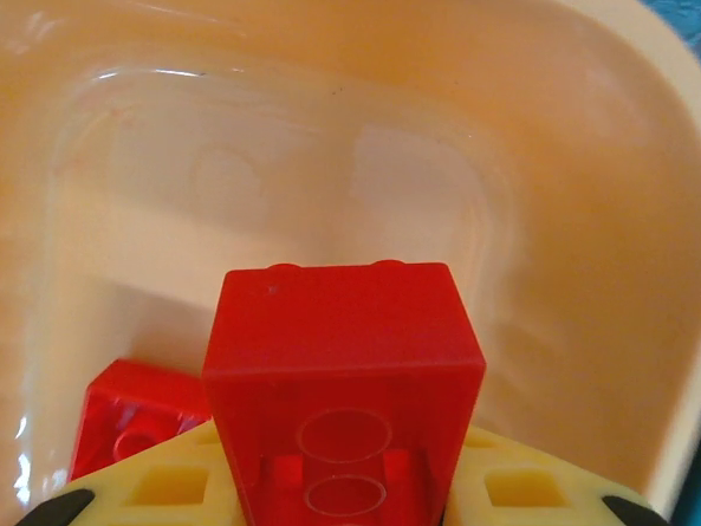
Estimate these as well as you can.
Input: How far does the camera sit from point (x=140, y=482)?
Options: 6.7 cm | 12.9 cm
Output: 6.7 cm
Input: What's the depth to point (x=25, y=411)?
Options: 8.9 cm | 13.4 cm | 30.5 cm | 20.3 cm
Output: 13.4 cm
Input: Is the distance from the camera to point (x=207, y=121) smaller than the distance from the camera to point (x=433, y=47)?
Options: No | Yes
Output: No
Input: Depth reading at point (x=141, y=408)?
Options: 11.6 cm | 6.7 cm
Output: 11.6 cm
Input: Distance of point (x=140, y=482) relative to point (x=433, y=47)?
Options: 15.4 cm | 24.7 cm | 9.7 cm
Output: 9.7 cm
